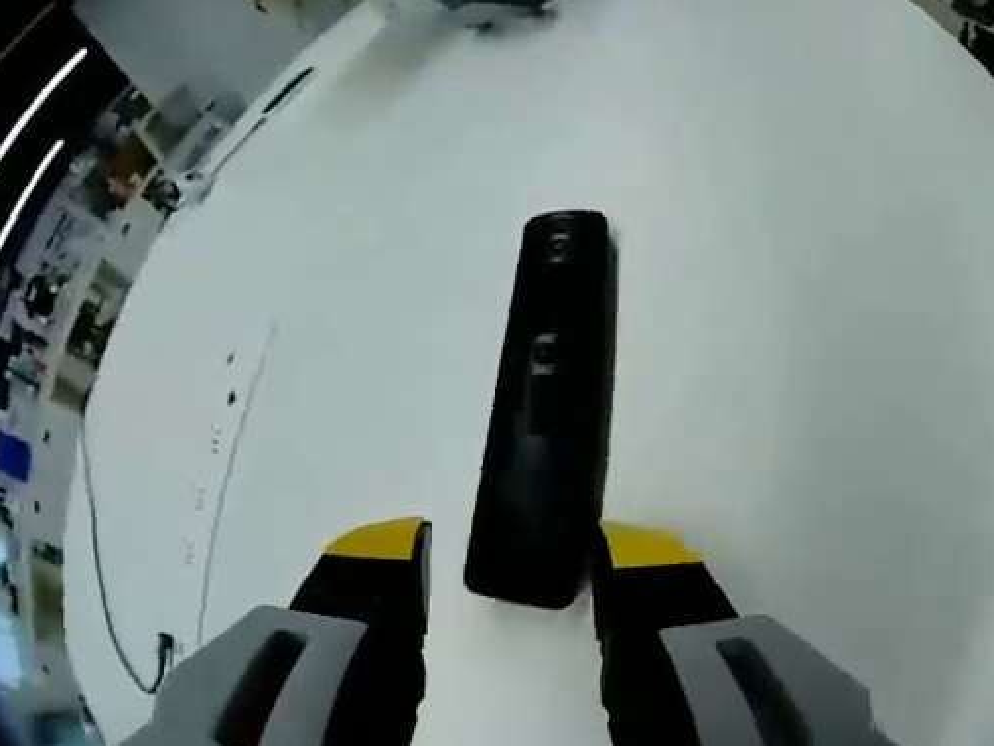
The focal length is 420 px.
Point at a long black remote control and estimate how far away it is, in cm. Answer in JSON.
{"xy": [541, 492], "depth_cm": 12.5}
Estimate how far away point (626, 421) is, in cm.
14.3
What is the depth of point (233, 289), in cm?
29.9
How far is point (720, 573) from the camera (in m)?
0.105
